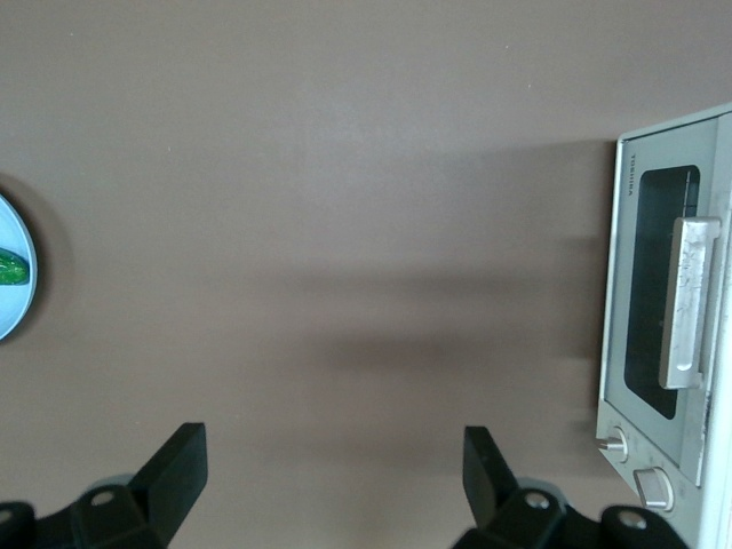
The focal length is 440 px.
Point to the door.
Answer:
(641, 292)

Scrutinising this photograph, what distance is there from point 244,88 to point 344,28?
0.431 ft

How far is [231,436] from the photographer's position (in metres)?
0.567

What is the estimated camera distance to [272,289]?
0.534 meters

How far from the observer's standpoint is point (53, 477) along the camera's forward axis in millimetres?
584

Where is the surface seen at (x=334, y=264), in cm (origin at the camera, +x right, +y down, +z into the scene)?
(-4.4, -1.3, 52.8)

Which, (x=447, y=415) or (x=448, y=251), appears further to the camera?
(x=447, y=415)

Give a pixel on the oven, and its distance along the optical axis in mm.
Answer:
[715, 287], 322 mm

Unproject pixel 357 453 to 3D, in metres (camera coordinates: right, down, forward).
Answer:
(-0.018, 0.230, 0.566)

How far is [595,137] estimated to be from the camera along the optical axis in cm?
49.5

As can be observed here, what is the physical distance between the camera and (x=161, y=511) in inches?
4.29

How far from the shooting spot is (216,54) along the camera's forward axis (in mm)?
493

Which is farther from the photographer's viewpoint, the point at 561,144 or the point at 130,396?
the point at 130,396

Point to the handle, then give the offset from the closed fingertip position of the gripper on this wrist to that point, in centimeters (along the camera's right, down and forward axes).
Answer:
(689,302), offset (25.0, -3.3, 17.5)

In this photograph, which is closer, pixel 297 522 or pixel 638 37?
pixel 638 37

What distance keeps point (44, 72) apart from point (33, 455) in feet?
1.589

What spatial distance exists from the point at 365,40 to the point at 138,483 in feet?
1.621

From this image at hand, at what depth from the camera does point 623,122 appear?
0.491 meters

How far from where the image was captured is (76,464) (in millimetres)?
580

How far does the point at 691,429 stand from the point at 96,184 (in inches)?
25.74
